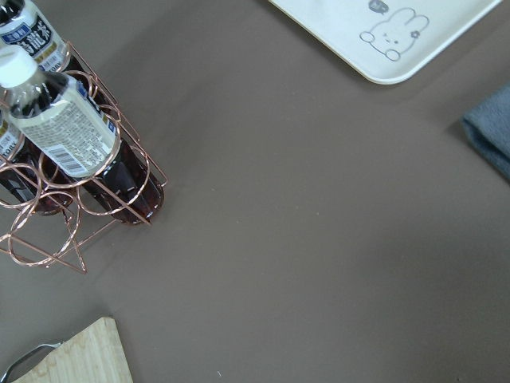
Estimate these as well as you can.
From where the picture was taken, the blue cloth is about 0.352 m away.
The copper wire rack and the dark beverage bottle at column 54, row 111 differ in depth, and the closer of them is the dark beverage bottle.
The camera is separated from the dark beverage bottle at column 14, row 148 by 0.346 m.
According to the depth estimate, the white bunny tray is 0.437 m from the camera.
